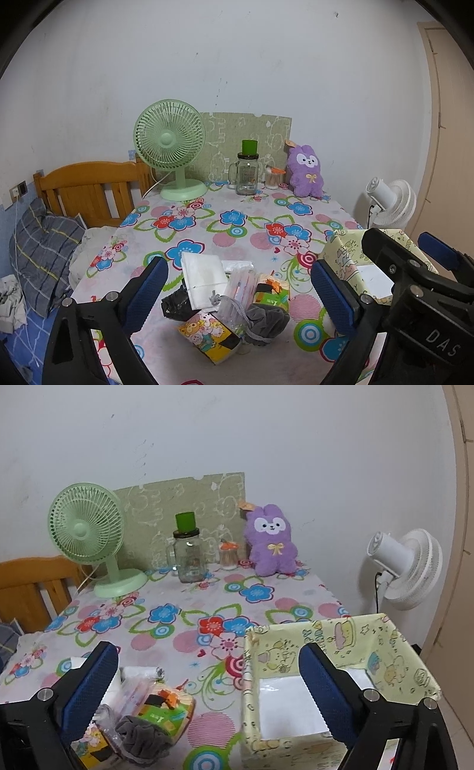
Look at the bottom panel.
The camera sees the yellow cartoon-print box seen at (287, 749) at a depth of 5.4 in.
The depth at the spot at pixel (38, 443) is 20.3 in.
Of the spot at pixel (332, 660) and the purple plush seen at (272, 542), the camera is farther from the purple plush seen at (272, 542).
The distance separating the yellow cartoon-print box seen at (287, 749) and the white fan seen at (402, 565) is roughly 28.7 in.
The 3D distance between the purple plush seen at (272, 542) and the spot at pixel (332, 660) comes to 15.9 in.
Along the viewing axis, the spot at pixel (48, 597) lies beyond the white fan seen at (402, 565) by 4.0 in.
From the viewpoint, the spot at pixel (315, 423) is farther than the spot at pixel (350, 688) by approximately 21.7 in.
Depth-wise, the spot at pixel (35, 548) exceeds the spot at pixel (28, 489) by 3.5 in.
